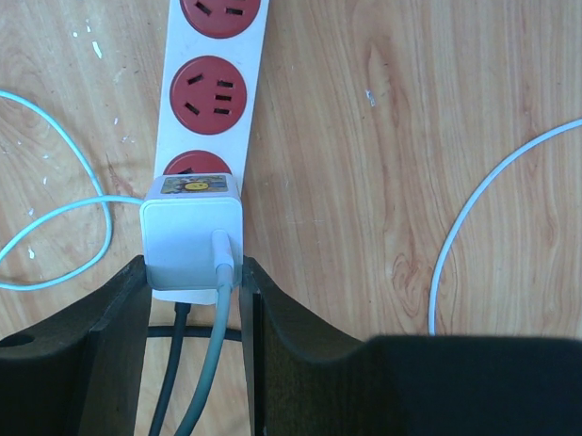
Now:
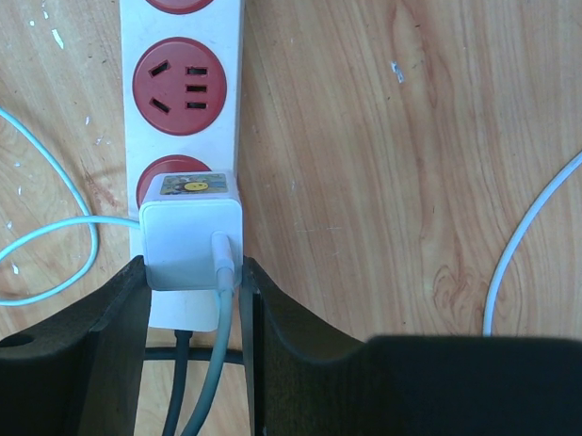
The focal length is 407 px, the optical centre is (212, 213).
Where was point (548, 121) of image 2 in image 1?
[475, 141]
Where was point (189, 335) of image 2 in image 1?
[187, 310]
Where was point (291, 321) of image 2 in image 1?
on the gripper
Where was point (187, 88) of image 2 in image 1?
[216, 97]
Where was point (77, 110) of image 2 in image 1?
[108, 111]
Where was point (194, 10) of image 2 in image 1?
[227, 36]
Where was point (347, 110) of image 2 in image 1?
[331, 125]
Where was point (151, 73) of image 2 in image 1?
[187, 82]
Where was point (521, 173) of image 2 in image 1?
[457, 181]
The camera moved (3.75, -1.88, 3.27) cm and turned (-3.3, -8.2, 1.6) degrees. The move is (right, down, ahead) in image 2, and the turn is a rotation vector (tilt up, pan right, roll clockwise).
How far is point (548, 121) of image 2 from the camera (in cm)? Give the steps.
Same point in image 1: (475, 141)
Lens distortion: small
Corrected for the turn = (475, 141) rotated by (3.3, 8.2, -1.6) degrees = (568, 98)
Shift in y = 98 - 121 = -23 px
Pixels from centre = 98 - 213 = -115 px
Depth = (focal length × move down - pixels from centre × move ahead) / shift = (407 × (-1.88) - (-115) × 3.27) / (-23) = (-765.16 - (-376.05)) / (-23) = -389.11 / (-23) = 16.9 cm
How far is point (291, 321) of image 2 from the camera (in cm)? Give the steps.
Same point in image 1: it moves with the camera, so can't triangulate
Depth ≈ 8.6 cm
